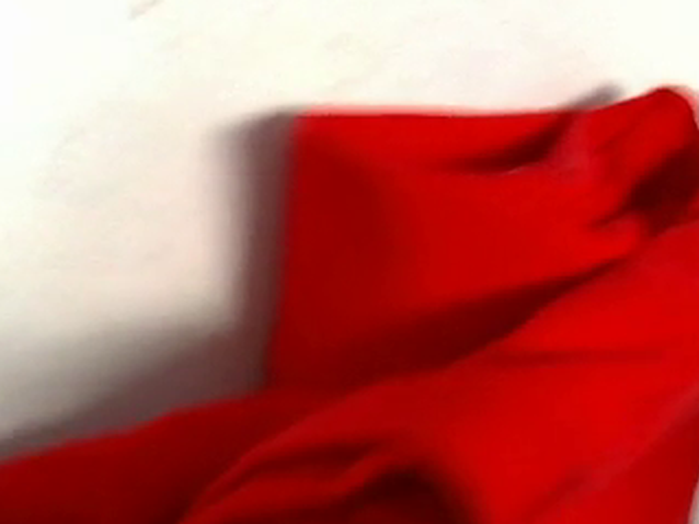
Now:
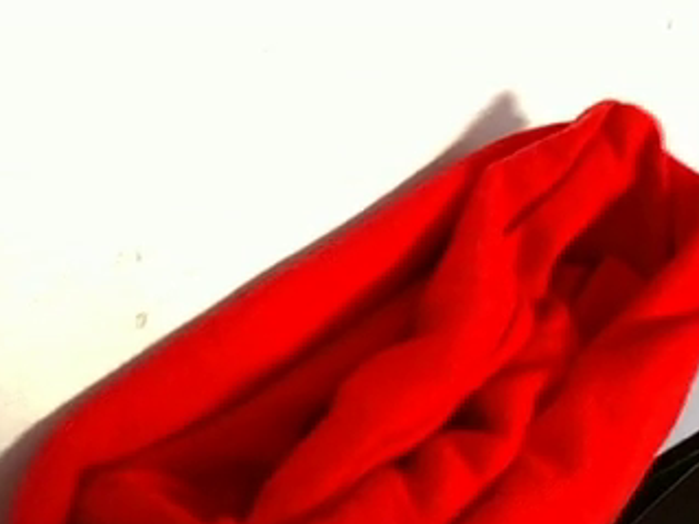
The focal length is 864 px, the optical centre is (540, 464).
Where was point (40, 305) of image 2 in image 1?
[285, 26]
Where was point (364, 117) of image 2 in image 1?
[495, 37]
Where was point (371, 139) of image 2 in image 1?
[498, 54]
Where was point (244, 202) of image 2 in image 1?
[407, 42]
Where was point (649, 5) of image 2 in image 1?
out of view
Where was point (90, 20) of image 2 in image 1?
out of view
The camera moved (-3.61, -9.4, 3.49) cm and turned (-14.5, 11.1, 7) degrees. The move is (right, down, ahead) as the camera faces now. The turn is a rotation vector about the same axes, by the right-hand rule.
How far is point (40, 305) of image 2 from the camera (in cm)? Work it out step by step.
Same point in image 1: (285, 26)
Lens distortion: small
With the camera's turn undone = (285, 26) rotated by (14.5, -11.1, -7) degrees = (-70, -304)
Parallax in y = -304 - 305 = -609 px
Pixels from centre = -304 - 464 = -768 px
Depth = (focal length * move down - pixels from centre * move ahead) / parallax = (864 * (-9.4) - (-768) * 3.49) / (-609) = (-8121.6 - (-2680.32)) / (-609) = -5441.28 / (-609) = 8.9 cm
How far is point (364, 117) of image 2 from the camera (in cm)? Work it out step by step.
Same point in image 1: (495, 37)
Lens distortion: small
With the camera's turn undone = (495, 37) rotated by (14.5, -11.1, -7) degrees = (217, -285)
Parallax in y = -285 - 117 = -402 px
Pixels from centre = -285 - 464 = -749 px
Depth = (focal length * move down - pixels from centre * move ahead) / parallax = (864 * (-9.4) - (-749) * 3.49) / (-402) = (-8121.6 - (-2614.01)) / (-402) = -5507.59 / (-402) = 13.7 cm
